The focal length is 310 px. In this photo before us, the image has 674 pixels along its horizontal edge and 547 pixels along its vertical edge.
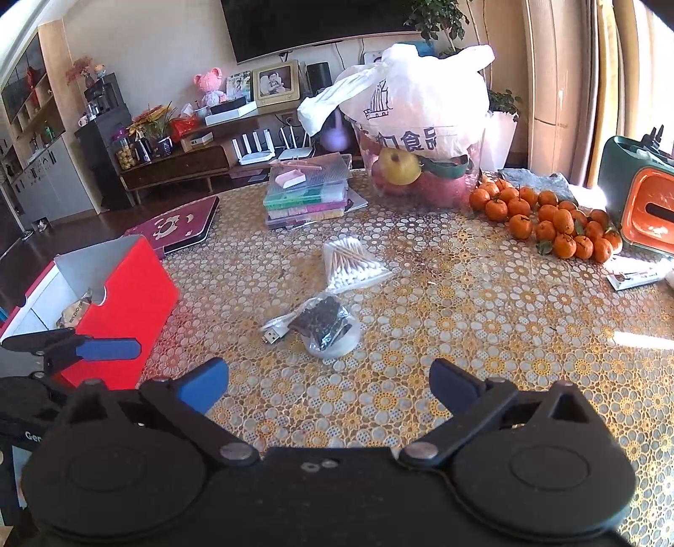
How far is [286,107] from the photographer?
1576mm

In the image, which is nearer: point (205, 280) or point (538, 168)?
point (205, 280)

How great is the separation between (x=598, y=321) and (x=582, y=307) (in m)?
0.027

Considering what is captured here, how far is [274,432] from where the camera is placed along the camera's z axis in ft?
0.824

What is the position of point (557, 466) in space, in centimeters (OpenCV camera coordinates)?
(4.5, 3.5, 4.2)

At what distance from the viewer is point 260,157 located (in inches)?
71.87

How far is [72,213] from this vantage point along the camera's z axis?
2658mm

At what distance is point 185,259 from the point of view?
0.495m

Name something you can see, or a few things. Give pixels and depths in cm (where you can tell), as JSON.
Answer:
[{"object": "white USB cable", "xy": [279, 326]}, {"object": "maroon mat", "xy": [177, 224], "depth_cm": 56.6}, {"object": "red box", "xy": [126, 303], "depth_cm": 31.3}, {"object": "white dish", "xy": [346, 343], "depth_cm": 29.5}]

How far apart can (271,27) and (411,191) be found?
1.731m

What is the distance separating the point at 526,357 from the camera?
0.833ft

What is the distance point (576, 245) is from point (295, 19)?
1.862m

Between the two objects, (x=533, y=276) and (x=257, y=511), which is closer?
(x=257, y=511)

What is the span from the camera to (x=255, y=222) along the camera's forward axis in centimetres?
54.0

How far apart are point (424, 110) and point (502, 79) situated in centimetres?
139.2

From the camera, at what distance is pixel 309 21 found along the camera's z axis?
1.304 metres

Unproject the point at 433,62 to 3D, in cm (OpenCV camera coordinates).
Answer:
(14.2, -31.2, 33.5)
